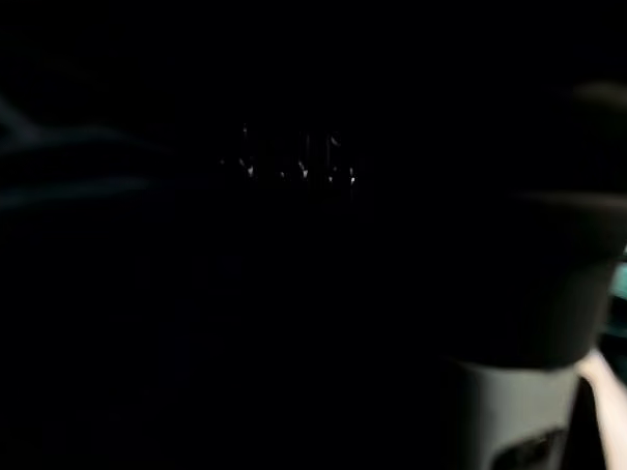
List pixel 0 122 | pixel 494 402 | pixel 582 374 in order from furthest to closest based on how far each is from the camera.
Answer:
1. pixel 0 122
2. pixel 582 374
3. pixel 494 402

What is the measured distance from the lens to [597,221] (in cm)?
5.9

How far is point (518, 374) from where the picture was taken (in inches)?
2.35

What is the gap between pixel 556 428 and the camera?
5.9 centimetres

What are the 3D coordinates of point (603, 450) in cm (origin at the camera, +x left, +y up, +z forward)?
(-7.7, -5.7, 7.9)

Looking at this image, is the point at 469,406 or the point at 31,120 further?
the point at 31,120

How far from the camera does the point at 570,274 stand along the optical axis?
0.207ft

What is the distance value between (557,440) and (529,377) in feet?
0.044

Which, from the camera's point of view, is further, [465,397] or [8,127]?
[8,127]

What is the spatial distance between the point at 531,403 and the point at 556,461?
0.040 ft

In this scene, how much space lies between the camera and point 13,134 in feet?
0.407

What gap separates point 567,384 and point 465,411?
23mm

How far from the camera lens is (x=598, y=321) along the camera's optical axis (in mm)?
66

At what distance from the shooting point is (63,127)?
0.129 m

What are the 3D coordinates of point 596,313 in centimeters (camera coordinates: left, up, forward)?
(-6.0, -1.7, 6.5)

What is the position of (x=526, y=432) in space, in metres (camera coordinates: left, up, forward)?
(-0.041, -0.038, 0.059)

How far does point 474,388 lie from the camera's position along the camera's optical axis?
59mm

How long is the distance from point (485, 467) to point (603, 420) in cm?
5.5

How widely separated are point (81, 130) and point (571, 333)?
0.172 meters

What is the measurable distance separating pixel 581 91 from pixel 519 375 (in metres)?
0.070

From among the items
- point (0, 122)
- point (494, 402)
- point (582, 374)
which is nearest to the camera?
point (494, 402)

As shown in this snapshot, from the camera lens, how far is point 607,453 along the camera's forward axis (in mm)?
80

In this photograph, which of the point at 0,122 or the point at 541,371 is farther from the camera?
the point at 0,122
